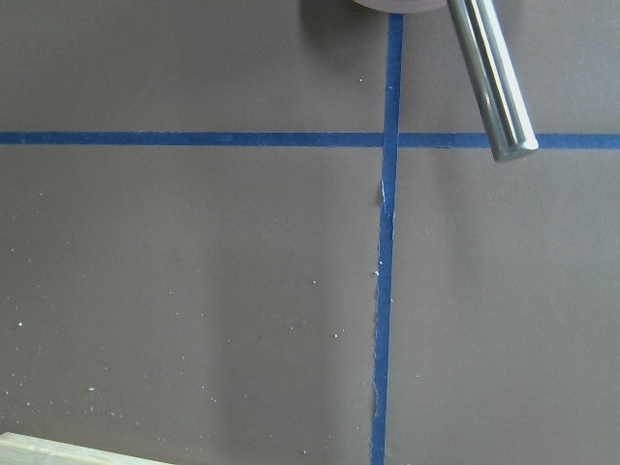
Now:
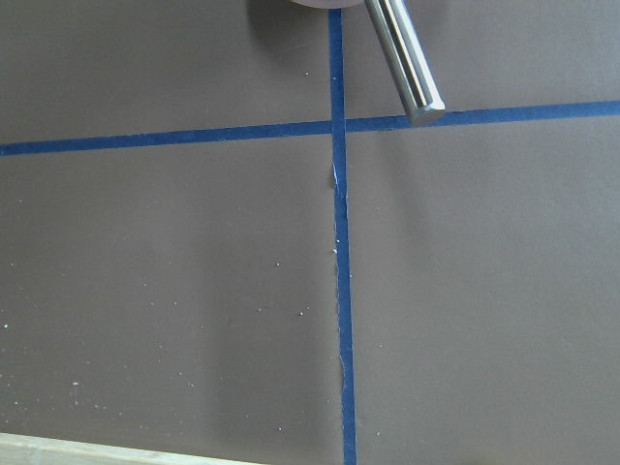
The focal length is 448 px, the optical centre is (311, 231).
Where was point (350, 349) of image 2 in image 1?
[385, 376]
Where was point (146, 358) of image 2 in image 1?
[168, 369]
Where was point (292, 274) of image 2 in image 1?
[328, 294]
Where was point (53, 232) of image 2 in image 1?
[75, 230]
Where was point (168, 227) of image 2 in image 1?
[198, 234]
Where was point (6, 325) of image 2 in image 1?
[20, 324]
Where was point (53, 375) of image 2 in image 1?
[69, 378]
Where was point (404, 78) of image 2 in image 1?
[493, 109]
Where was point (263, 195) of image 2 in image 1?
[304, 208]
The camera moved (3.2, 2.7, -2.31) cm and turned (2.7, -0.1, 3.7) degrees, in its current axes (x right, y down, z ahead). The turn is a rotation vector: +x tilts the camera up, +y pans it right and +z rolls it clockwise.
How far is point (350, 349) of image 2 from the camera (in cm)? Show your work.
Same point in image 1: (385, 376)
Lens distortion: small
Without the rotation = (385, 376) rotated by (-2.7, 0.1, -3.7) degrees = (397, 395)
Shift in x = 397 − 350 = 47 px
Pixels from centre = 397 − 311 = 86 px
Depth = (focal length × move right − pixels from centre × move ahead) ÷ shift = (448 × 3.2 − 86 × (-2.31)) ÷ 47 = (1433.6 − (-198.66)) ÷ 47 = 1632.26 ÷ 47 = 34.7 cm
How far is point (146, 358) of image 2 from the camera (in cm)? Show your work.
Same point in image 1: (168, 369)
Lens distortion: small
Without the rotation = (168, 369) rotated by (-2.7, 0.1, -3.7) degrees = (177, 402)
Shift in y = 402 − 358 = 44 px
Pixels from centre = 402 − 231 = 171 px
Depth = (focal length × move down − pixels from centre × move ahead) ÷ shift = (448 × 2.7 − 171 × (-2.31)) ÷ 44 = (1209.6 − (-395.01)) ÷ 44 = 1604.61 ÷ 44 = 36.5 cm
